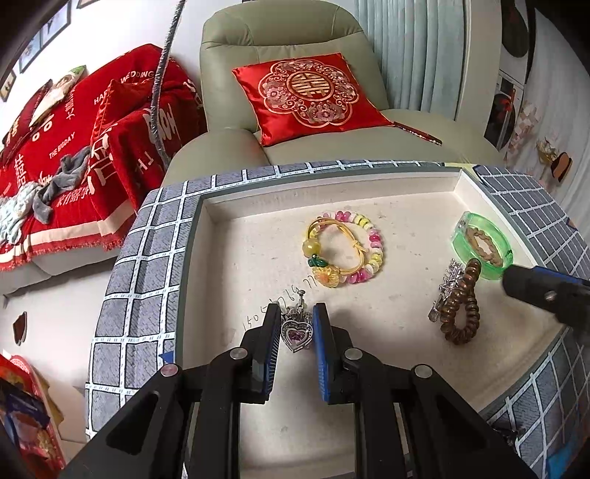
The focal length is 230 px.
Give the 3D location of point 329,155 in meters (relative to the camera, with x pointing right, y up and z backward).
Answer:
(0.073, 0.224, -0.491)

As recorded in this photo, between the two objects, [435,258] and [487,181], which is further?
[487,181]

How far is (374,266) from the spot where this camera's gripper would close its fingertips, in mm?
66

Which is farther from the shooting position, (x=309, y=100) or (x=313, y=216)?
(x=309, y=100)

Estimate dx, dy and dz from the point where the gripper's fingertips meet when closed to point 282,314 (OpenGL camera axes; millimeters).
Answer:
(-9, -5, -11)

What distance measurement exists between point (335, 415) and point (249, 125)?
830 millimetres

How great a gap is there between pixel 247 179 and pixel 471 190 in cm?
26.6

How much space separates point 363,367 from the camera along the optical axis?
71mm

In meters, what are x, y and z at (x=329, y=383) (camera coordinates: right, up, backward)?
(0.011, -0.046, -0.069)

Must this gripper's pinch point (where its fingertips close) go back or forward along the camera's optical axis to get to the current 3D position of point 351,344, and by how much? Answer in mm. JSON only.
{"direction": "back", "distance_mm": 41}

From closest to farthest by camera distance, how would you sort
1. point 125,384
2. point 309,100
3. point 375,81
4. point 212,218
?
point 125,384 → point 212,218 → point 309,100 → point 375,81

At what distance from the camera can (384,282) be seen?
15.5cm

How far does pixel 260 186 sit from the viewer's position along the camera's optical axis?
0.192 metres

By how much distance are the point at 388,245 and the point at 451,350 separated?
97mm

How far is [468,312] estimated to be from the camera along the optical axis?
0.412 ft

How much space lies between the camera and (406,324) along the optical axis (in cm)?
13.3

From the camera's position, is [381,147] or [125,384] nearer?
[125,384]

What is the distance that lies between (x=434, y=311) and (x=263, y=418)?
0.129 m

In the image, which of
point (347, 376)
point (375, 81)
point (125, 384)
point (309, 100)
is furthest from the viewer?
point (375, 81)

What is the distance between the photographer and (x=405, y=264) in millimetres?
165

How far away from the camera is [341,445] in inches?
3.56

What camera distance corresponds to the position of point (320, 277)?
15.0 cm

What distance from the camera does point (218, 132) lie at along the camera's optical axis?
561mm

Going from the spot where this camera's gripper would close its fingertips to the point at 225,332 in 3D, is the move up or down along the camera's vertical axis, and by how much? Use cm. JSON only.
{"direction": "down", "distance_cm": 1.8}

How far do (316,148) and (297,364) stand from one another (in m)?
0.512

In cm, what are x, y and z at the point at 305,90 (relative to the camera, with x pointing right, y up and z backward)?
(2.4, 48.4, -55.5)

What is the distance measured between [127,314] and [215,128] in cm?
80.1
